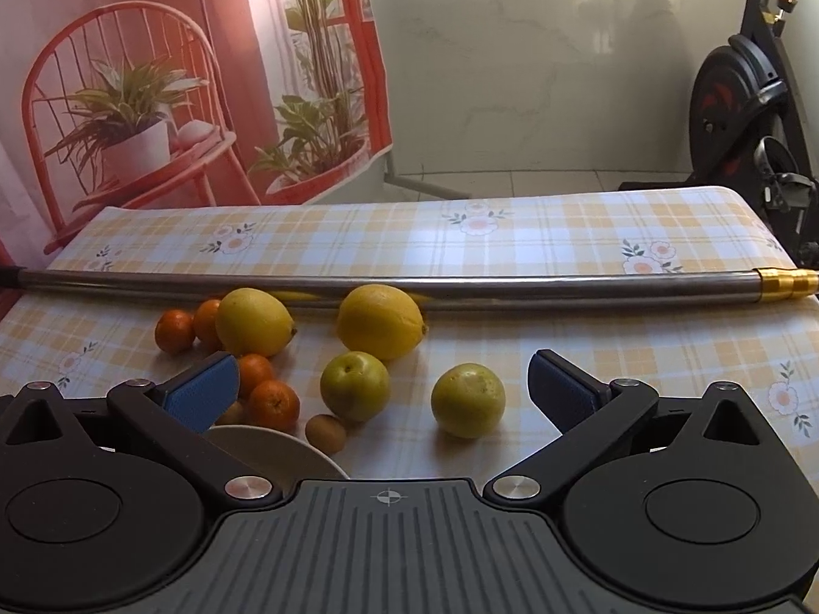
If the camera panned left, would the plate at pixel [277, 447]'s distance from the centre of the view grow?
No
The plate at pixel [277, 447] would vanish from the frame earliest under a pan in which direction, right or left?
Right
